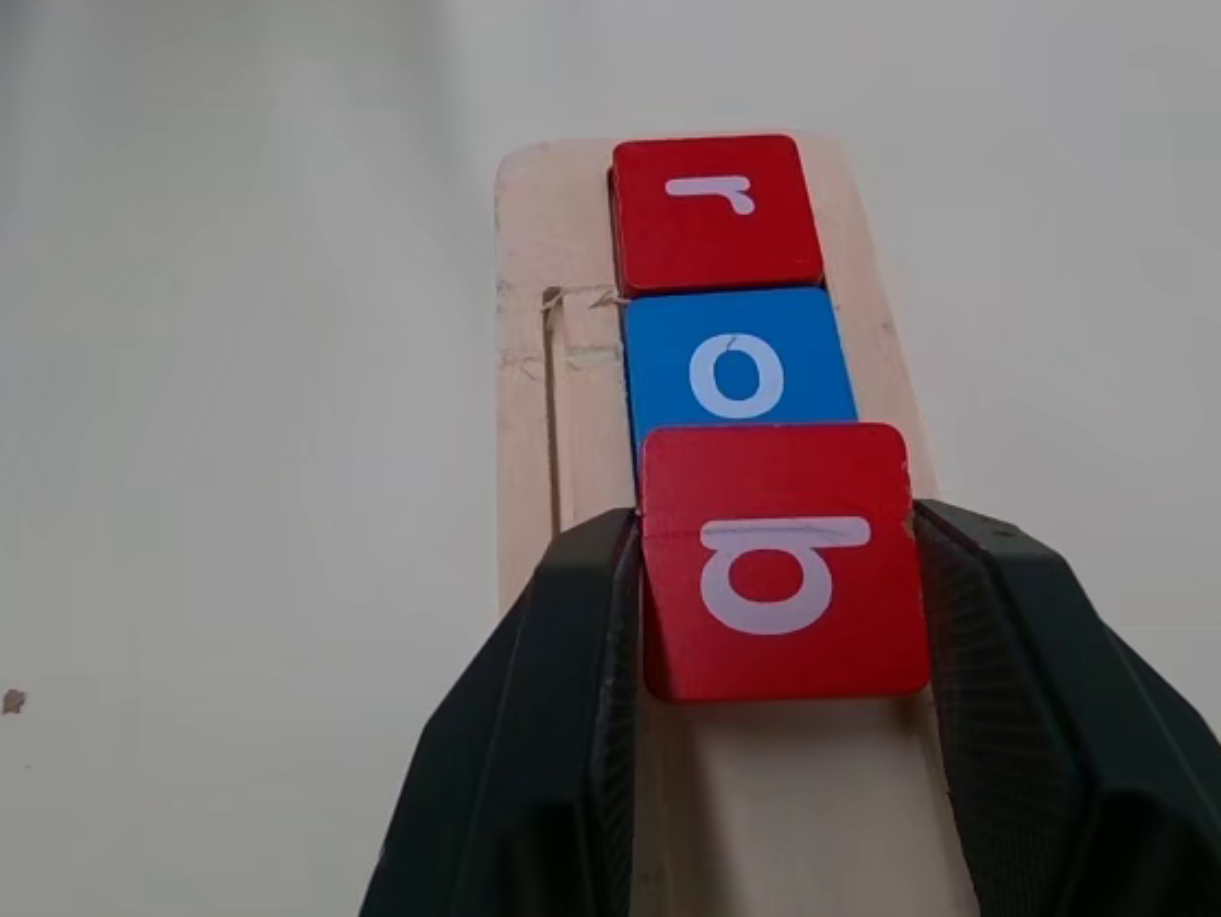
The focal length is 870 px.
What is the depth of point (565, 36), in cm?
17.2
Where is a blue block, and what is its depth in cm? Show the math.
Location: (731, 360)
Endpoints: (630, 381), (838, 343)
Apparent size = sqrt((838 - 630)^2 + (381 - 343)^2) = 211 px
Actual size: about 3.2 cm
Distance = focal length * actual size / apparent size = 870 * 3.2 / 211 = 13.2 cm
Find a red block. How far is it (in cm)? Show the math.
Location: (780, 556)
Endpoints: (779, 425), (788, 696)
Apparent size = sqrt((788 - 779)^2 + (696 - 425)^2) = 271 px
Actual size: about 3.1 cm
Distance = focal length * actual size / apparent size = 870 * 3.1 / 271 = 10.0 cm
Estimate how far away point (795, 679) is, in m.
0.093
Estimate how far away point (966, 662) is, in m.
0.083
